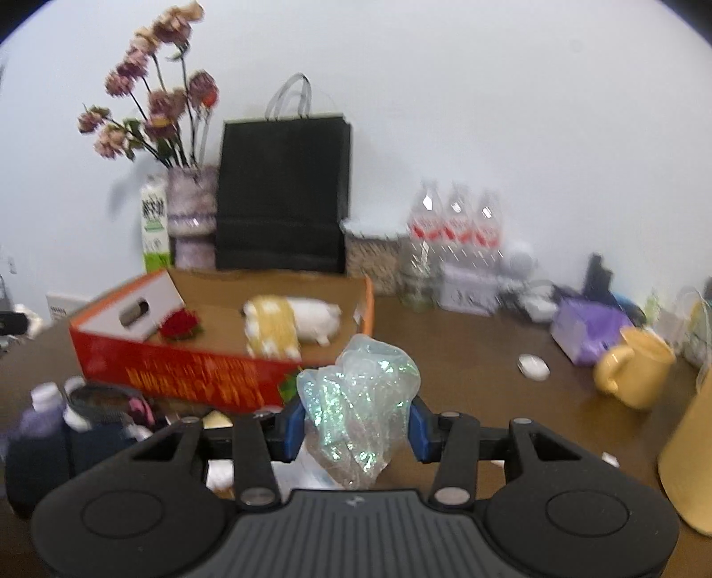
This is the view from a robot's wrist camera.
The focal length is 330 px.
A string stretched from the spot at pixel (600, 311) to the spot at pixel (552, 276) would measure 264 mm.
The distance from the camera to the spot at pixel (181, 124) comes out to 543 mm.
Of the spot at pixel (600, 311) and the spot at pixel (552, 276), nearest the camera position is the spot at pixel (600, 311).
